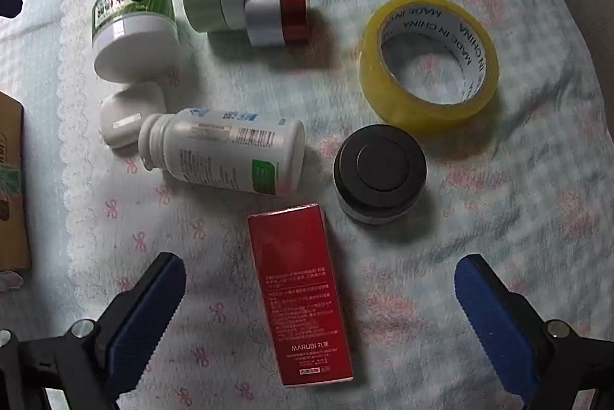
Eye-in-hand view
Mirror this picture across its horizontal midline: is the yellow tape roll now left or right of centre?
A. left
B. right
B. right
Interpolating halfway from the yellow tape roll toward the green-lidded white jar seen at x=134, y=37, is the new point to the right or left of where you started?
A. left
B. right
A. left
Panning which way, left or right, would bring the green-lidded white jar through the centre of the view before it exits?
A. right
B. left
B. left
